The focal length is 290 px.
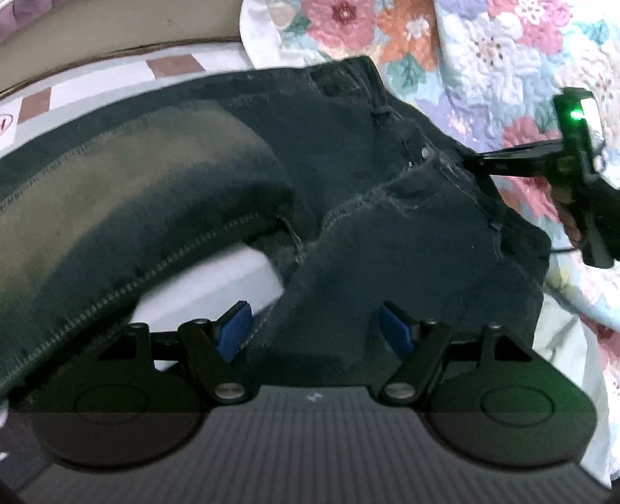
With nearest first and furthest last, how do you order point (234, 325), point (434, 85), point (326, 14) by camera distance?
point (234, 325)
point (326, 14)
point (434, 85)

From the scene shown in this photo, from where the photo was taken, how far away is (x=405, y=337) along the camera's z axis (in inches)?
4.07

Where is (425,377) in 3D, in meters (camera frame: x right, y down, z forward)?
(0.029, 0.035, 0.066)

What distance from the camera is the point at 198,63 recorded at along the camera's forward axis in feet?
0.91

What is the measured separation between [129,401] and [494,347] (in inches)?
4.03

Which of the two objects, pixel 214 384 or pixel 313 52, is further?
pixel 313 52

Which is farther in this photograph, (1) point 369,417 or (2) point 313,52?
(2) point 313,52

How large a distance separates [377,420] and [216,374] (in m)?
0.04

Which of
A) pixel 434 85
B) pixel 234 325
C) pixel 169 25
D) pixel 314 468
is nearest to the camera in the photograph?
pixel 314 468

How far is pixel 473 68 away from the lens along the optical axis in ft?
1.27

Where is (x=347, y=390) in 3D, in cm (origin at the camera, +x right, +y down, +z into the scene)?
(0.8, 3.5, 6.2)

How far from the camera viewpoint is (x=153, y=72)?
0.794 ft

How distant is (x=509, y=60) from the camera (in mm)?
333

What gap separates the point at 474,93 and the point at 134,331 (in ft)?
1.87

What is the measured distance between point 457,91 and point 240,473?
1.889 ft

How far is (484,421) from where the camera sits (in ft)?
0.15

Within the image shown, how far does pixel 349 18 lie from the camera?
1.207 ft

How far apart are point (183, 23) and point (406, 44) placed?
36.5cm

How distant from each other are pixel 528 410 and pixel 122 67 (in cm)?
40.3

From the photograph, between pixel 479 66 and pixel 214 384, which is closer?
pixel 214 384

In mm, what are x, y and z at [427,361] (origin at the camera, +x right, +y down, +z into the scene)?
(32, 34, 73)

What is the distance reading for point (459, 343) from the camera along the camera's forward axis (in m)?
0.09

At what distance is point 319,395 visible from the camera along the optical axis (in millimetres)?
61
